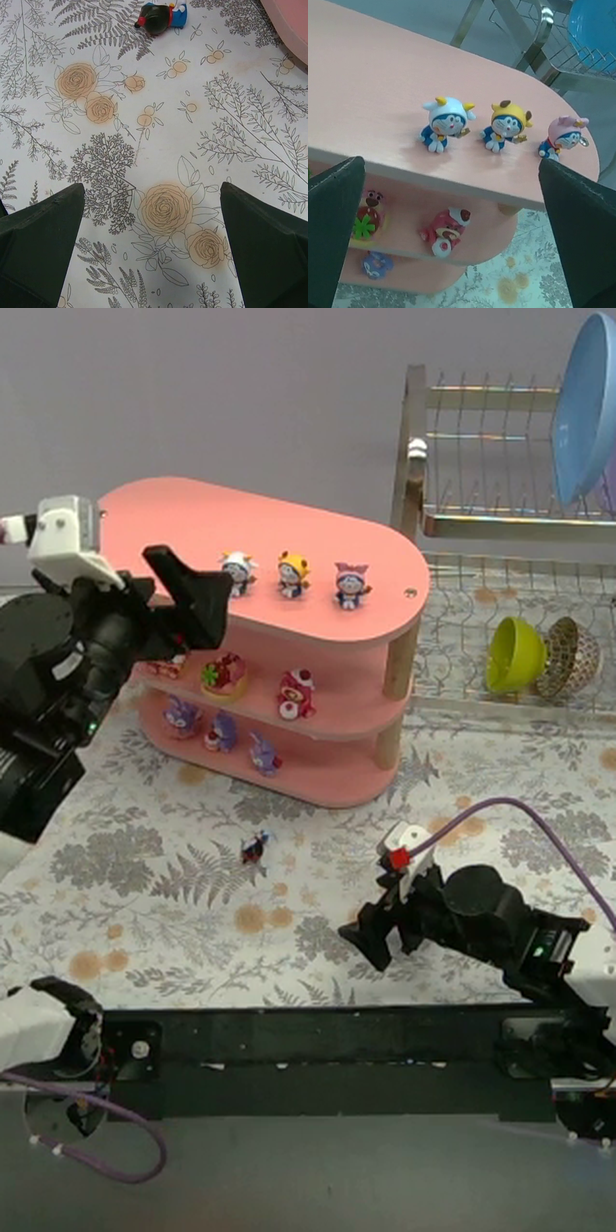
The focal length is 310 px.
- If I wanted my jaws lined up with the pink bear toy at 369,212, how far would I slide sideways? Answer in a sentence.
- Centering the tool tip on the pink bear toy at 369,212 calls for a sideways translation of 85 mm to the left.
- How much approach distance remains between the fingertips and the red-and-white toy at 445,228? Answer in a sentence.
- The fingertips would draw even with the red-and-white toy at 445,228 after a forward move of 50 mm.
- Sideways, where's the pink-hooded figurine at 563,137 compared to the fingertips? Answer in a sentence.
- The lateral move that lines the hand up with the pink-hooded figurine at 563,137 is 96 mm to the right.
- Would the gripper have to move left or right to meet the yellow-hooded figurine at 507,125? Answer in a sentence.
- To center on the yellow-hooded figurine at 507,125, the arm must translate right.
